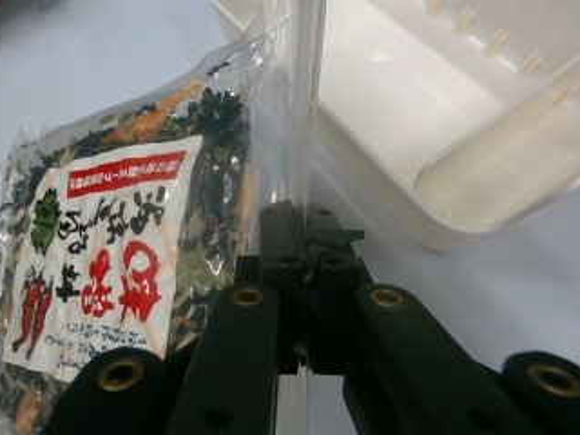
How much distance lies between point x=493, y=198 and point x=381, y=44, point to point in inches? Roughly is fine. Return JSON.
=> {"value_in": 5}
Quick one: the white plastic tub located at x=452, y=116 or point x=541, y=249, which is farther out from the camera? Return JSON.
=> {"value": "white plastic tub located at x=452, y=116"}
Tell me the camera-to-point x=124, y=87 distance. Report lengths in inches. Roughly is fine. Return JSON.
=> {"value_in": 11}
